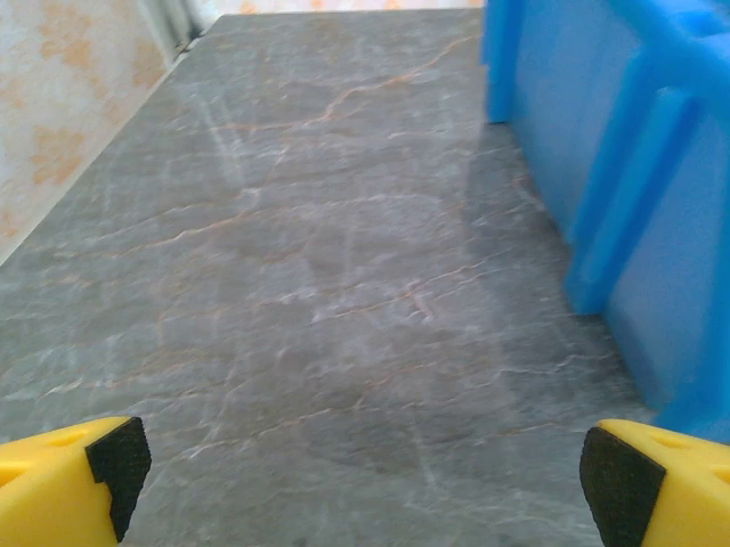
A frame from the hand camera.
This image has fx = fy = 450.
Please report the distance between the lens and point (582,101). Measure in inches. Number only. 6.3
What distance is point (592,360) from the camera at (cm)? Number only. 17.1
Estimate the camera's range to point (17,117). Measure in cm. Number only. 32.0
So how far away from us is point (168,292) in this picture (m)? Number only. 0.216
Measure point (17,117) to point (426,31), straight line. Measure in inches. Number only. 12.3
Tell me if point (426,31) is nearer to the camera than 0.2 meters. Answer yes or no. No.
